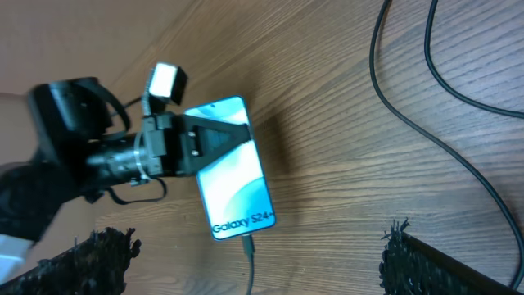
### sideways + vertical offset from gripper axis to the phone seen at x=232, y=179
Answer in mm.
33 to the left; 92 down

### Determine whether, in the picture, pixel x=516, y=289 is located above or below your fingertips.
below

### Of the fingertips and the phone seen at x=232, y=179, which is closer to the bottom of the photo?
the fingertips

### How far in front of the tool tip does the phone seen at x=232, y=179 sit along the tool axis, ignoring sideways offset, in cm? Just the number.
19.3

